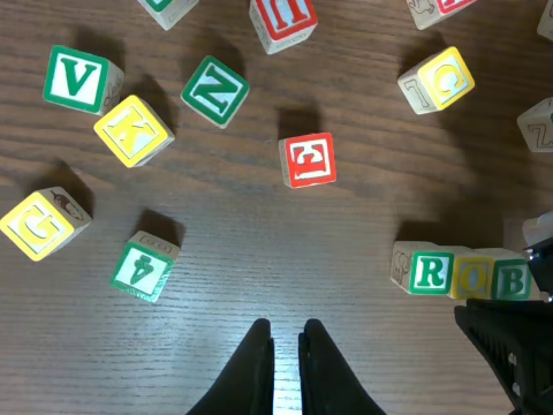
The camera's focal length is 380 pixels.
Depth estimate for the red block @ (308, 160), please.
0.227 m
I need to know which is nearer the camera, the point at (483, 161) or the yellow block @ (43, 221).
The yellow block @ (43, 221)
Distance of the point at (548, 205) from the lens?
0.285 m
Pick the farther one: the point at (230, 180) or the point at (234, 77).
The point at (230, 180)
